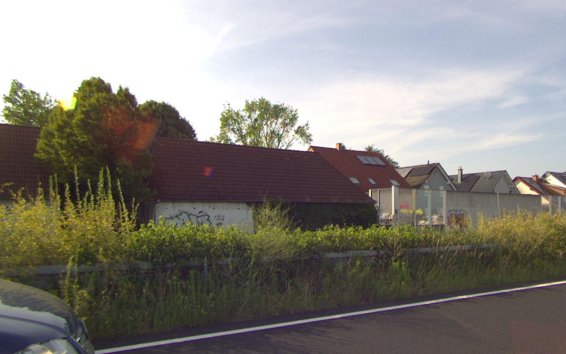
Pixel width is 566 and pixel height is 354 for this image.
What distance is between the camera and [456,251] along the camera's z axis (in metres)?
9.33

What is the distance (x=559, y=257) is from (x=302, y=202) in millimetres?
19570

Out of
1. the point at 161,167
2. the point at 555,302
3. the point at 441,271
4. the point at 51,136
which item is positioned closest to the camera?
the point at 555,302

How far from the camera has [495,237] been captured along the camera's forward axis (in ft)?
34.6

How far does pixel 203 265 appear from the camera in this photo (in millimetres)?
5816

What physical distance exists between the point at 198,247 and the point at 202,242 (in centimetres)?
18

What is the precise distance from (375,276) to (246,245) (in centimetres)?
248

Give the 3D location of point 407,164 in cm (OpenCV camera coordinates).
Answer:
(1701, -162, 5735)

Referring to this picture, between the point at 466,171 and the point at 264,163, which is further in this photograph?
the point at 466,171

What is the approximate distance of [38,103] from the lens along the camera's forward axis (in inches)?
1990

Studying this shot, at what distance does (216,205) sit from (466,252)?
60.5ft

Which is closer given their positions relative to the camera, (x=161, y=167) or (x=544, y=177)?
(x=161, y=167)

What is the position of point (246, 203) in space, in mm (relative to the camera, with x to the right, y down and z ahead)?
(-2394, 1720, 27102)

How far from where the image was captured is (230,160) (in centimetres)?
2864

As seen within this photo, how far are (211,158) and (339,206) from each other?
9917 mm

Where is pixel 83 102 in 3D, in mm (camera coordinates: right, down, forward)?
(-10371, -3697, 21519)

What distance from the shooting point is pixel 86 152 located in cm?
2129

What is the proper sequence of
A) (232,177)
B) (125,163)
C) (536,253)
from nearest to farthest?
1. (536,253)
2. (125,163)
3. (232,177)

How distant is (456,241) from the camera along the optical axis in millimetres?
9499

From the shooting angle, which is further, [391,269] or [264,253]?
[391,269]

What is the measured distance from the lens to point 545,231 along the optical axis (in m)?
10.9

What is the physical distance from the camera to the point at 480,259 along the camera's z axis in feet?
32.3

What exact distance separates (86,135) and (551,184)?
72.0 metres
